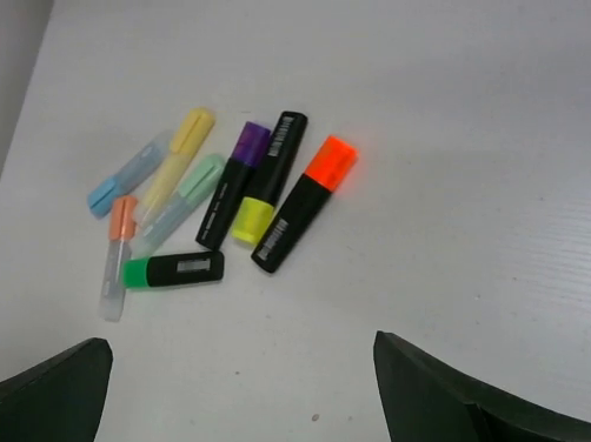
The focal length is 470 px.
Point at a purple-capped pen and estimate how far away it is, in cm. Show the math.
Position in the image: (251, 146)
Endpoints: (205, 245), (260, 126)
Span in pixels = sqrt((260 - 205)**2 + (245 - 126)**2) = 131 px
True span ~ 10.2 cm
Depth = focal length * true span / span in pixels = 470 * 10.2 / 131 = 36.6 cm
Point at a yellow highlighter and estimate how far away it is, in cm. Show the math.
Position in the image: (199, 122)
Endpoints: (138, 223), (206, 109)
Span in pixels = sqrt((206 - 138)**2 + (223 - 109)**2) = 133 px
True span ~ 11.8 cm
Depth = focal length * true span / span in pixels = 470 * 11.8 / 133 = 41.7 cm
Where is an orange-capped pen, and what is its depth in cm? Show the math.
Position in the image: (120, 220)
Endpoints: (111, 320), (125, 196)
Span in pixels = sqrt((125 - 111)**2 + (320 - 196)**2) = 125 px
True span ~ 11.6 cm
Depth = focal length * true span / span in pixels = 470 * 11.6 / 125 = 43.6 cm
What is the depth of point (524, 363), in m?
0.24
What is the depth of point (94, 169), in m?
0.49
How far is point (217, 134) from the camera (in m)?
0.40
